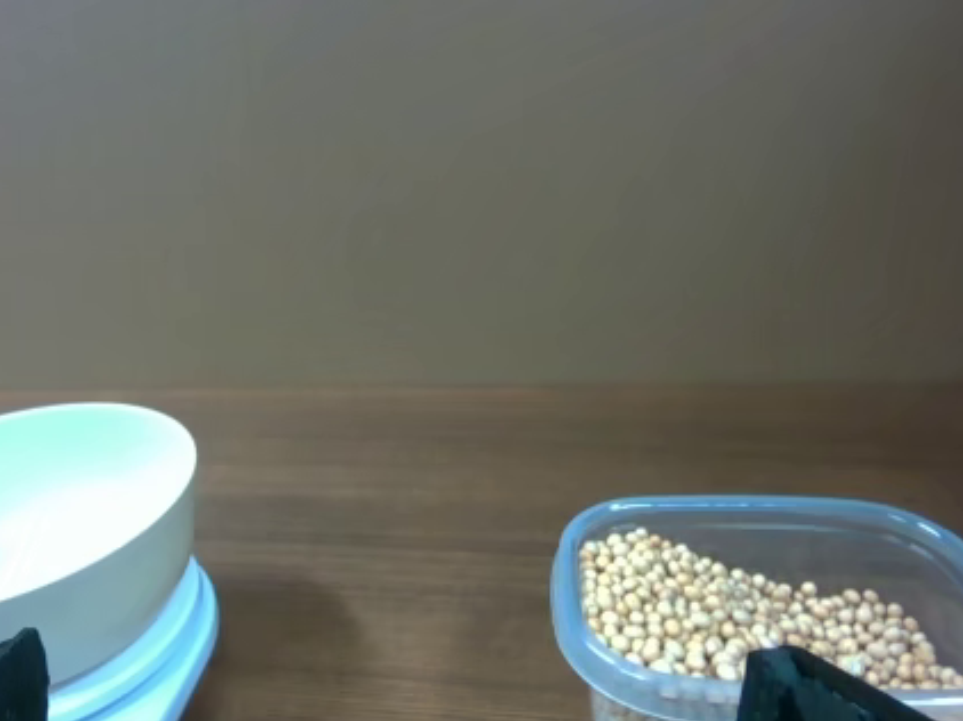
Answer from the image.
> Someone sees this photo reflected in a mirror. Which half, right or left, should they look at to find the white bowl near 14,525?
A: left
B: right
B
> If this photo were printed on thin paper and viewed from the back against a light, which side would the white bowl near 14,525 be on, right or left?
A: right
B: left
A
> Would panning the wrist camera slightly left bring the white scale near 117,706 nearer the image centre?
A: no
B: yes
B
